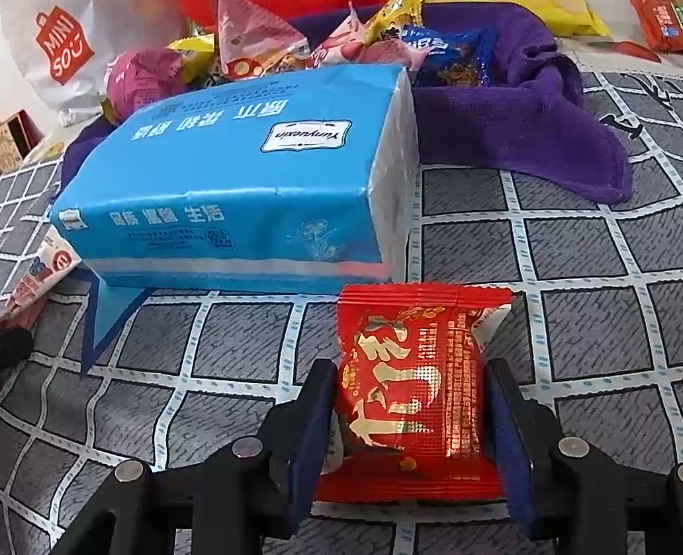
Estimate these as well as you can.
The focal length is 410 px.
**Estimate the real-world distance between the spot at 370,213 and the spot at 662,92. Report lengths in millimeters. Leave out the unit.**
246

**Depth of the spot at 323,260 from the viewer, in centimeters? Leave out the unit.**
13.2

